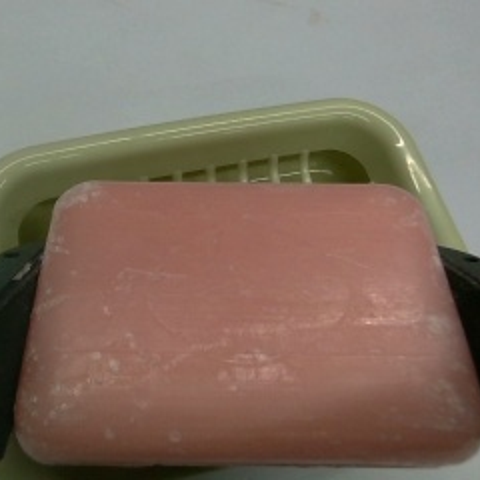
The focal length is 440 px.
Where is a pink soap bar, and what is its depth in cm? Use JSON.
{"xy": [247, 335], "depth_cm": 6.9}
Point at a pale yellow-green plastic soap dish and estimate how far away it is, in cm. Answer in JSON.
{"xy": [329, 141], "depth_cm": 12.9}
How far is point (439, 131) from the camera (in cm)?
16.4
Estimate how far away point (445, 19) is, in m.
0.186
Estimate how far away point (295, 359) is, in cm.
6.7
